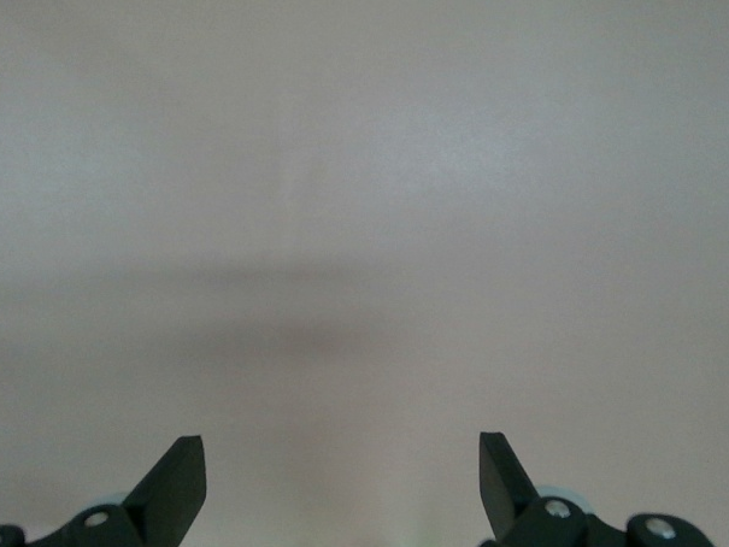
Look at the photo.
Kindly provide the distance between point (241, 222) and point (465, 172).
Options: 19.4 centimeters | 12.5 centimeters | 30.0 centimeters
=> 30.0 centimeters
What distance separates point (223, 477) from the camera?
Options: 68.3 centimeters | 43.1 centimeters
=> 68.3 centimeters
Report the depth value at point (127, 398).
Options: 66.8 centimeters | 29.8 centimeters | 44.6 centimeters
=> 66.8 centimeters
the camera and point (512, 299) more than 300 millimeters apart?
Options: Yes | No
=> Yes
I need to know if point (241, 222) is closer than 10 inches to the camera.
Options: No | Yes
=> No
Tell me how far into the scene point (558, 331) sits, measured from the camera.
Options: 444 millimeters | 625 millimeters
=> 625 millimeters
